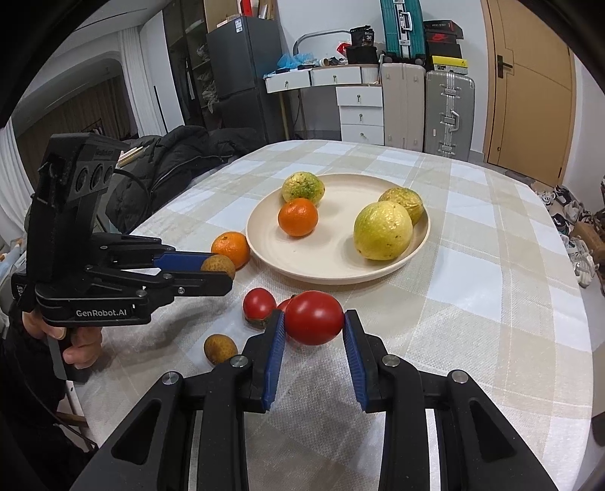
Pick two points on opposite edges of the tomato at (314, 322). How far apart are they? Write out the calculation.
True size ≈ 2.8 cm
Edges: (314, 291), (314, 345)
Apparent size = 345 - 291 = 54 px
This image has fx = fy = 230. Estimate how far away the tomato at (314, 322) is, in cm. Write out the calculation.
Depth = focal length × true size / apparent size = 230 × 2.8 / 54 = 11.9 cm
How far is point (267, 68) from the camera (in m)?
1.483
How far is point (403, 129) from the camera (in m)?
1.357
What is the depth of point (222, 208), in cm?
33.4
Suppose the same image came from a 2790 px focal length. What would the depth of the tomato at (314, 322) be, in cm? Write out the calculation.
Depth = focal length × true size / apparent size = 2790 × 2.8 / 54 = 144.7 cm
